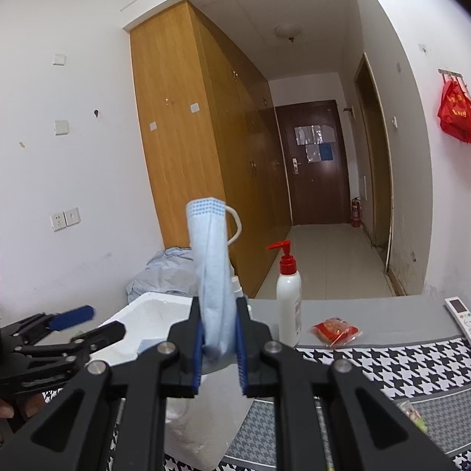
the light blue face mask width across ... 1.6 centimeters
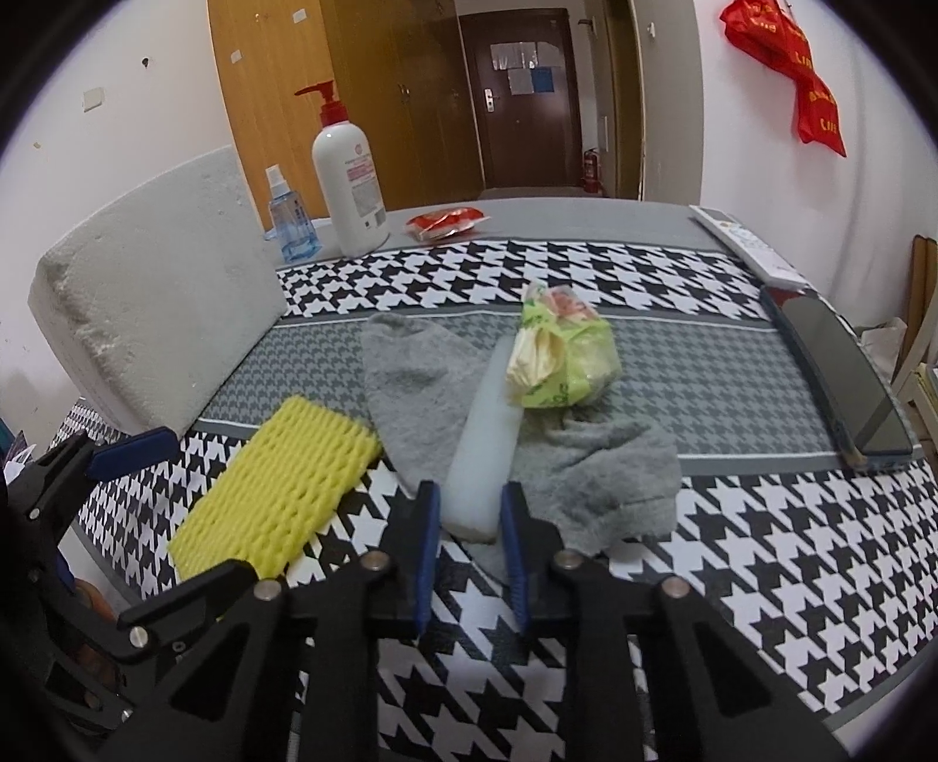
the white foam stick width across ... 2.2 centimeters
